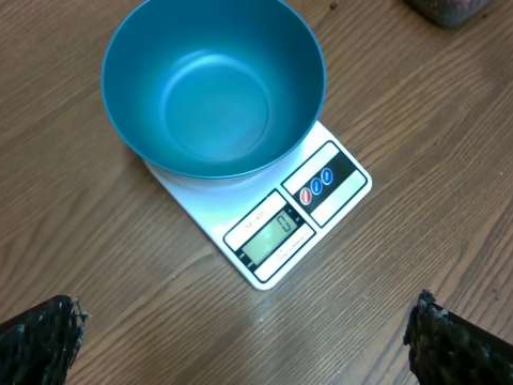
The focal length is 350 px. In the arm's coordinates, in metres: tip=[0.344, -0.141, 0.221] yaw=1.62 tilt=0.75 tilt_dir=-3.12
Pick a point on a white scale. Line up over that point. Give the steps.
White scale: at (265, 213)
Spot straight below the gripper: (238, 303)
Gap right in the picture ≈ 0.023 m
Gap up in the picture ≈ 0.078 m
Picture right, in the arm's axes = (cos(yaw), sin(yaw)) = (cos(1.62), sin(1.62)) = (-0.049, 0.999)
Picture up, in the arm's axes = (-sin(yaw), cos(yaw)) = (-0.999, -0.049)
Move = gap right · picture right + gap up · picture up = 0.023 · (-0.049, 0.999) + 0.078 · (-0.999, -0.049) = (-0.079, 0.019) m
Target = tip + move = (0.344, -0.141) + (-0.079, 0.019) = (0.265, -0.122) m
Distance to move = √((-0.079)² + 0.019²) = 0.081 m
Lined up before moving (within 0.02 m)? 0.081 ≥ 0.02, so no
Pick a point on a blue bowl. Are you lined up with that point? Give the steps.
Blue bowl: at (214, 76)
Spot straight below the gripper: (238, 303)
Gap right in the picture ≈ -0.026 m
Gap up in the picture ≈ 0.203 m
Picture right, in the arm's axes = (cos(yaw), sin(yaw)) = (cos(1.62), sin(1.62)) = (-0.049, 0.999)
Picture up, in the arm's axes = (-sin(yaw), cos(yaw)) = (-0.999, -0.049)
Move = gap right · picture right + gap up · picture up = -0.026 · (-0.049, 0.999) + 0.203 · (-0.999, -0.049) = (-0.202, -0.036) m
Target = tip + move = (0.344, -0.141) + (-0.202, -0.036) = (0.142, -0.177) m
Distance to move = √((-0.202)² + (-0.036)²) = 0.205 m
Lined up (within 0.02 m)? 0.205 ≥ 0.02, so no
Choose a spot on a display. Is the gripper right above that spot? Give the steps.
Display: at (282, 225)
Spot straight below the gripper: (238, 303)
Gap right in the picture ≈ 0.038 m
Gap up in the picture ≈ 0.068 m
Picture right, in the arm's axes = (cos(yaw), sin(yaw)) = (cos(1.62), sin(1.62)) = (-0.049, 0.999)
Picture up, in the arm's axes = (-sin(yaw), cos(yaw)) = (-0.999, -0.049)
Move = gap right · picture right + gap up · picture up = 0.038 · (-0.049, 0.999) + 0.068 · (-0.999, -0.049) = (-0.070, 0.035) m
Target = tip + move = (0.344, -0.141) + (-0.070, 0.035) = (0.274, -0.106) m
Distance to move = √((-0.070)² + 0.035²) = 0.078 m
Lined up (within 0.02 m)? 0.078 ≥ 0.02, so no
